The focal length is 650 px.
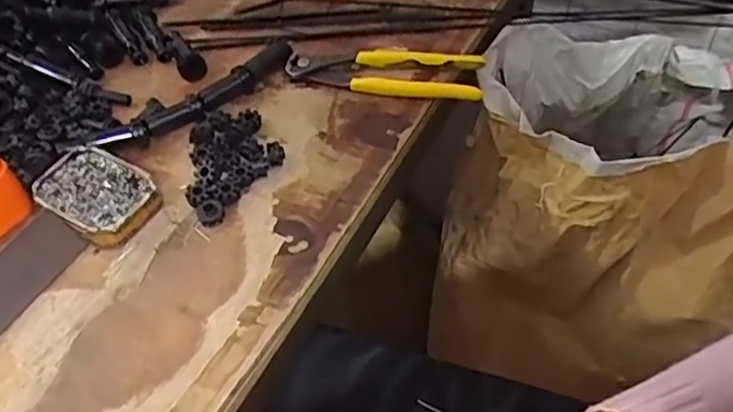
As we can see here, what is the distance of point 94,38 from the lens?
586 millimetres

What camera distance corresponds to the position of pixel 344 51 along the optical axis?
558 millimetres

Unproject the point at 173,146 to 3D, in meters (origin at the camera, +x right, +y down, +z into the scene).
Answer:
(-0.153, -0.047, 0.512)

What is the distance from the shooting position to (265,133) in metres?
0.517

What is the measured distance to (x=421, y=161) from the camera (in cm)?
92.4

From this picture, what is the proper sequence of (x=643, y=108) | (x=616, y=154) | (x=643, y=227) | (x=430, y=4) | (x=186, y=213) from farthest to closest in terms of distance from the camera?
1. (x=616, y=154)
2. (x=643, y=108)
3. (x=430, y=4)
4. (x=643, y=227)
5. (x=186, y=213)

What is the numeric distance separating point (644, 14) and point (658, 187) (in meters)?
0.177

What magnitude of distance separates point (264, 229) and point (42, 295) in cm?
15.4

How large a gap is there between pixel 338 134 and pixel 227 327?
17.7 cm

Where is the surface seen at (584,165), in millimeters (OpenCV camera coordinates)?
(176, -33, 522)

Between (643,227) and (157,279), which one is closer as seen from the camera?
(157,279)

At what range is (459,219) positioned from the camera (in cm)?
68.0

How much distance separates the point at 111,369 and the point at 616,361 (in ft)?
1.535

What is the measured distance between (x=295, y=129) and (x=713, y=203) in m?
0.329

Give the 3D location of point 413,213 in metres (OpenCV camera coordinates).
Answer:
(0.078, 0.013, 1.075)

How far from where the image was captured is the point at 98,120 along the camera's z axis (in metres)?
0.521

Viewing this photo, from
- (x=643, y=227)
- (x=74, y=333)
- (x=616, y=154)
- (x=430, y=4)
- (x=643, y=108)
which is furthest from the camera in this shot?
(x=616, y=154)

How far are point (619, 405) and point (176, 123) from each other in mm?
383

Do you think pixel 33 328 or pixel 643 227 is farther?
pixel 643 227

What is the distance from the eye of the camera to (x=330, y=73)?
1.769ft

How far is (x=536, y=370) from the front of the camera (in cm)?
72.4

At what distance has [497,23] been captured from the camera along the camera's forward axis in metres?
0.569
